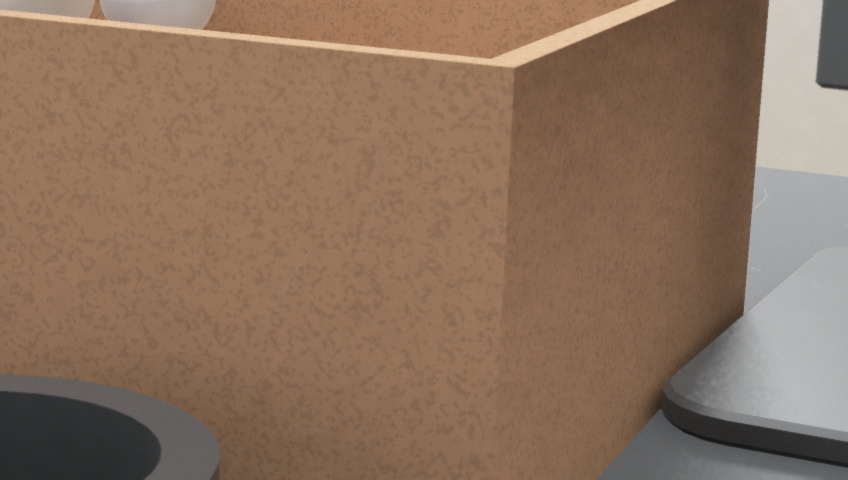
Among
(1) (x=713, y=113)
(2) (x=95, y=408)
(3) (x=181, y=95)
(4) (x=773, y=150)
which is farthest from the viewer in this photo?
(4) (x=773, y=150)

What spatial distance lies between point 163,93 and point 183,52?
0.43 inches

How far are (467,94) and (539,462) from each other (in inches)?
3.87

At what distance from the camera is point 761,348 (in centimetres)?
62.2

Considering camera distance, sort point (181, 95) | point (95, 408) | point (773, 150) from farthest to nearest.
point (773, 150) → point (181, 95) → point (95, 408)

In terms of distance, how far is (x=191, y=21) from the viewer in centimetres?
68.9

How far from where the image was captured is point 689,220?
59.8cm

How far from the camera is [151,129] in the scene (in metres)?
0.46

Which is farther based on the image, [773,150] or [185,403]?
[773,150]

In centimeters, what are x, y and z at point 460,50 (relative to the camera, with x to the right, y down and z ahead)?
(1.2, -6.5, 70.1)

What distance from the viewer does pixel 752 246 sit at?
789mm

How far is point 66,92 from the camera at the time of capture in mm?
468

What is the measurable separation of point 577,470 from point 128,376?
0.383 ft

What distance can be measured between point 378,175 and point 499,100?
3.3 centimetres

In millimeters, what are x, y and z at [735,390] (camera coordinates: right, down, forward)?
(88, 43, 580)

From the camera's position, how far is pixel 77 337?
481mm

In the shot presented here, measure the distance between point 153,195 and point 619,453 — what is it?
160 mm

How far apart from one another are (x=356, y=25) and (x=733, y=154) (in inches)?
5.77

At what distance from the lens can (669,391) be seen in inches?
22.83

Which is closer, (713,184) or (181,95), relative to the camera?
(181,95)

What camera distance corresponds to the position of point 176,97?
0.46 metres

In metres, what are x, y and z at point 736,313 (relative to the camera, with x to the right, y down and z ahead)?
(0.104, 0.024, 0.681)

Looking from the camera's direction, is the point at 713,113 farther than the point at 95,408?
Yes
